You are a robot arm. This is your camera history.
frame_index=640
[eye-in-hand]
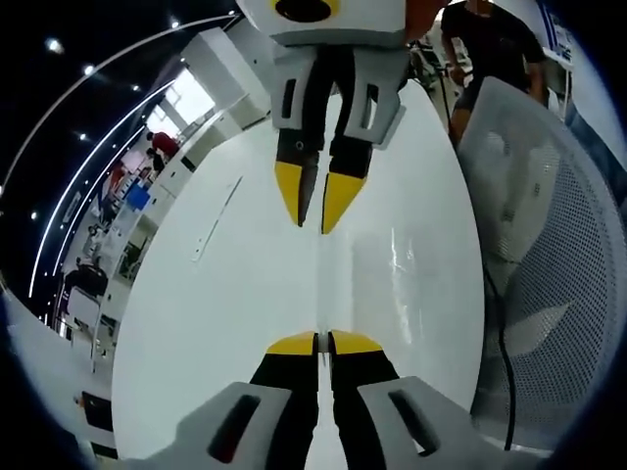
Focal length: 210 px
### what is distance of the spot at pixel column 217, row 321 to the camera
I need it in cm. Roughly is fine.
34 cm

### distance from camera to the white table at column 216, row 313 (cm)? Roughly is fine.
35 cm

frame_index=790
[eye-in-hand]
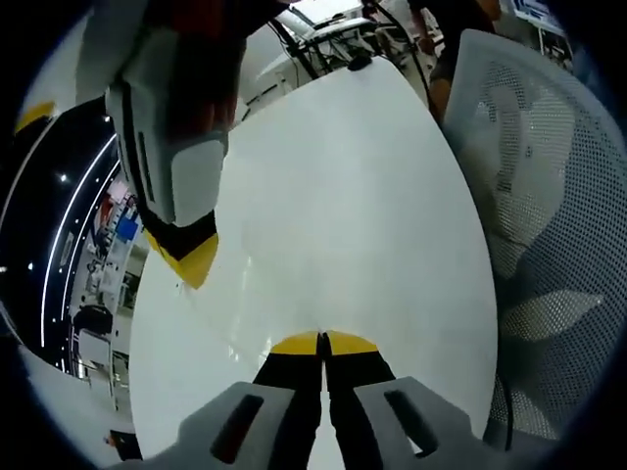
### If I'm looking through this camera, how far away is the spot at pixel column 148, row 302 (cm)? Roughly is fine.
55 cm

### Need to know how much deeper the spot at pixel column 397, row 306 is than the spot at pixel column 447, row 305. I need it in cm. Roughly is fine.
3 cm

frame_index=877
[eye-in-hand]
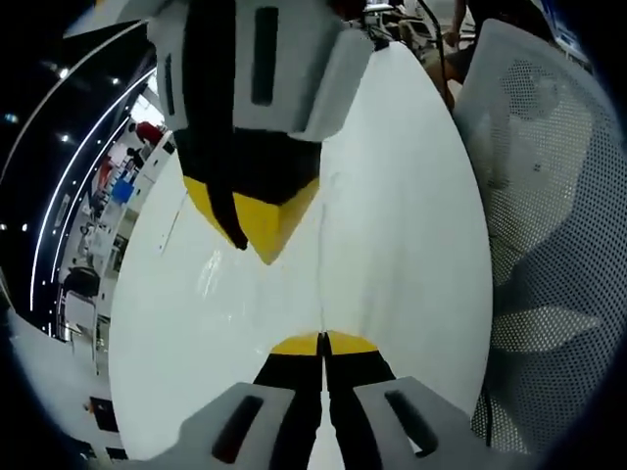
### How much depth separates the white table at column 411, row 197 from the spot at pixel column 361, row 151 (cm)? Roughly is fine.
6 cm

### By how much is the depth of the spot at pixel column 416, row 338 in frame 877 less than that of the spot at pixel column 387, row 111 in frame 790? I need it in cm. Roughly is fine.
18 cm

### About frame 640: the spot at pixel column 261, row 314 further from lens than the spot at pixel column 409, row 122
no

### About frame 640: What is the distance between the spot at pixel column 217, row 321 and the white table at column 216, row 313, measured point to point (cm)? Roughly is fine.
2 cm

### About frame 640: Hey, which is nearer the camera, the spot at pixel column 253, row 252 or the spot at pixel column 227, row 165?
the spot at pixel column 253, row 252

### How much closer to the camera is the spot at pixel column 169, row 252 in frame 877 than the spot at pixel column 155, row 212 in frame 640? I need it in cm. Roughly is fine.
124 cm

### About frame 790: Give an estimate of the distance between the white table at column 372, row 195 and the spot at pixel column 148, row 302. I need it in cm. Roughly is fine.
83 cm

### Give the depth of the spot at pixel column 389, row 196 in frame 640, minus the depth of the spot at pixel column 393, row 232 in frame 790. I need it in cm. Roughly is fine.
10 cm

